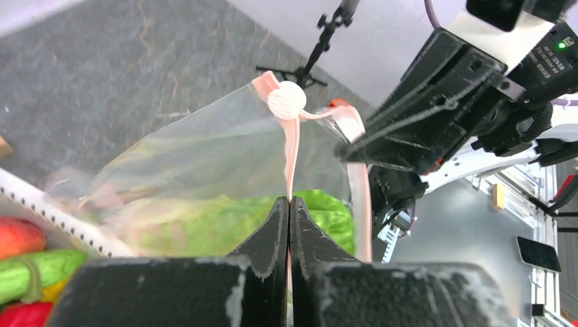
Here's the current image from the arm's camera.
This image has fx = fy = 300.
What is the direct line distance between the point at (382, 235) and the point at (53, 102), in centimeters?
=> 66.7 cm
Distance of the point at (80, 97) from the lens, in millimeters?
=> 524 mm
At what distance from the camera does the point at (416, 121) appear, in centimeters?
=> 22.4 cm
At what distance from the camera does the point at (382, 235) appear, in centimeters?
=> 62.4 cm
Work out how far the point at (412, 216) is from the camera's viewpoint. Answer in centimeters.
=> 66.3 cm
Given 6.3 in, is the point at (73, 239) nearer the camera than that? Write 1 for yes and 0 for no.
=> 0
